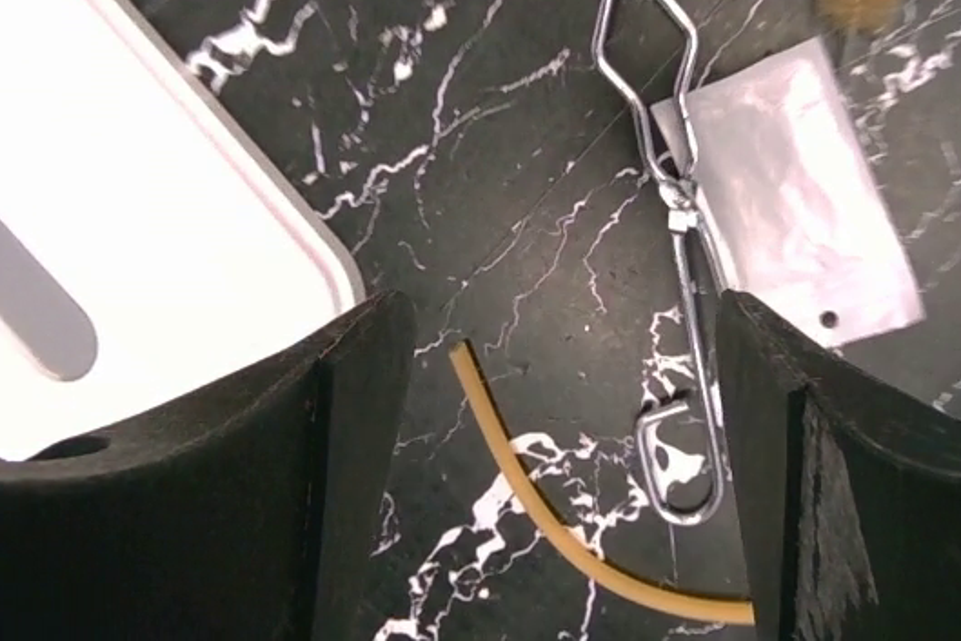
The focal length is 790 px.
To slide the tan rubber tube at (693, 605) away from the centre of the photo, which side of it should you push on, left or right? -> left
With pixel columns counted from the left edge, is the tan rubber tube's column minus the centre column positive or negative? -> positive
